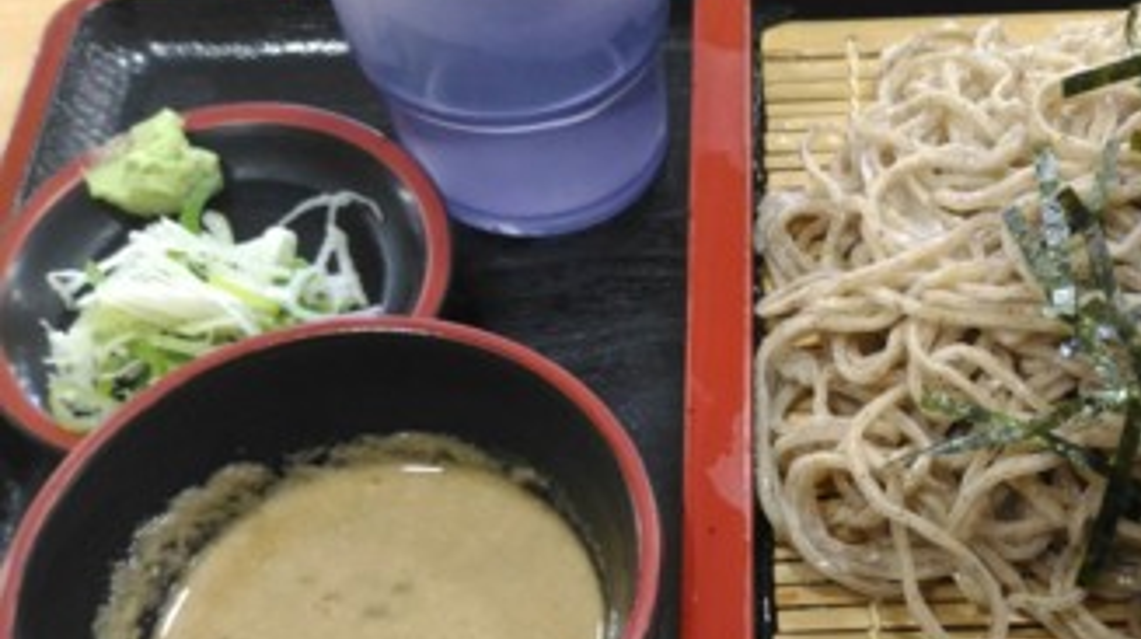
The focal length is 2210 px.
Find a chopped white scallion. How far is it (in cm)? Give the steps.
Pixel: (190, 302)
Edge pixels: (50, 361), (378, 211)
Apparent size = √((378 - 50)² + (361 - 211)²) = 361 px
Actual size ≈ 6.5 cm
Distance from the camera = focal length · actual size / apparent size = 2210 · 6.5 / 361 = 39.8 cm
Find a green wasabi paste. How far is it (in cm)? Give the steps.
Pixel: (155, 169)
Edge pixels: (85, 172), (221, 169)
Apparent size = √((221 - 85)² + (172 - 169)²) = 136 px
Actual size ≈ 2.5 cm
Distance from the camera = focal length · actual size / apparent size = 2210 · 2.5 / 136 = 40.6 cm
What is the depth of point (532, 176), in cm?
41.8
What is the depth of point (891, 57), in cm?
41.8
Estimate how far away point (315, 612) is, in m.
0.353
